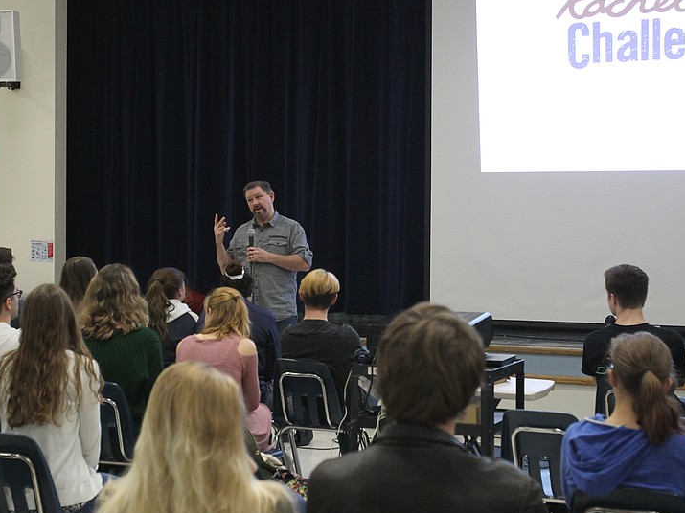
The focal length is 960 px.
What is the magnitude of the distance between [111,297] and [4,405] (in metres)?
0.87

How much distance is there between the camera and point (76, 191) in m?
7.56

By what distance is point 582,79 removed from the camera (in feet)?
18.9

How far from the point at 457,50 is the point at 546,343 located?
6.36 feet

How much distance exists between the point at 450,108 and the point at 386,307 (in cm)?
153

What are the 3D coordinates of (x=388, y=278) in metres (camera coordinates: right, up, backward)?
(0.32, -0.16, -6.80)

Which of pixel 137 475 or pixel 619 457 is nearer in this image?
pixel 137 475

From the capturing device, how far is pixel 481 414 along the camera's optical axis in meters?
3.65

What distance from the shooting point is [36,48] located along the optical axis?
7.08 meters

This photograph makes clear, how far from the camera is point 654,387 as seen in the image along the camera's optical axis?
2.30 m

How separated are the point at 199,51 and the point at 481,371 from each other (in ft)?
19.7

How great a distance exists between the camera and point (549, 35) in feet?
19.2

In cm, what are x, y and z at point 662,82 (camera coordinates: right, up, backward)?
(187, 102, -560)

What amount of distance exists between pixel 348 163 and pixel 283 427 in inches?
116

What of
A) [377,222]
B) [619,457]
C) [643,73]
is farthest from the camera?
[377,222]

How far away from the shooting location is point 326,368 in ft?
13.1

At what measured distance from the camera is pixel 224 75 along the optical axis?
7214 millimetres

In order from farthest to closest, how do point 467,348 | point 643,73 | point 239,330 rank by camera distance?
point 643,73 → point 239,330 → point 467,348

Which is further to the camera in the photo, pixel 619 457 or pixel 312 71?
pixel 312 71

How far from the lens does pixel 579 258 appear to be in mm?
5998

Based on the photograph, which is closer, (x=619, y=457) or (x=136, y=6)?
(x=619, y=457)

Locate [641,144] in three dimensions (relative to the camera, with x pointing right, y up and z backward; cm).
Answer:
(178, 67, -573)

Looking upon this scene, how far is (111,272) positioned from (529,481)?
2493 millimetres
